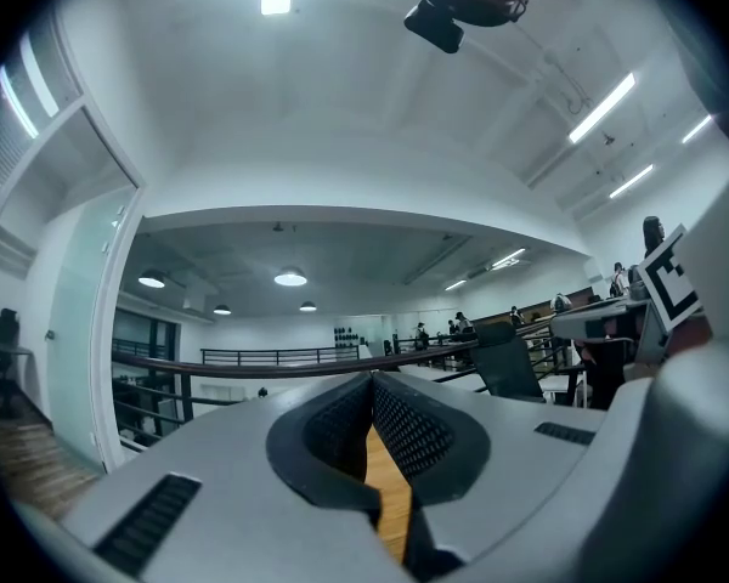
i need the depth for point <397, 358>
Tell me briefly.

131 cm, roughly.

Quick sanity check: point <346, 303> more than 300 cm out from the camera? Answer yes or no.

Yes.

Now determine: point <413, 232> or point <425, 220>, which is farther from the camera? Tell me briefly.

Point <413, 232>, it's more distant.

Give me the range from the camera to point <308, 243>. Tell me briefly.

454 cm from the camera.

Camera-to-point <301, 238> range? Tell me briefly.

I'd say 431 cm.

